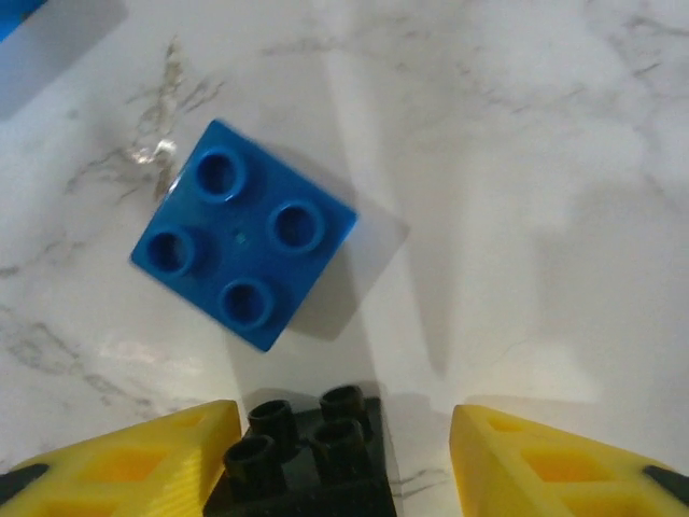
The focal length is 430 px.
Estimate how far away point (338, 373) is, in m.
0.097
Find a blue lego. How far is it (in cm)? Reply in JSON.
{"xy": [244, 234], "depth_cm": 7.4}
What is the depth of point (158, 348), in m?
0.099
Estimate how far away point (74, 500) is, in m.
0.058
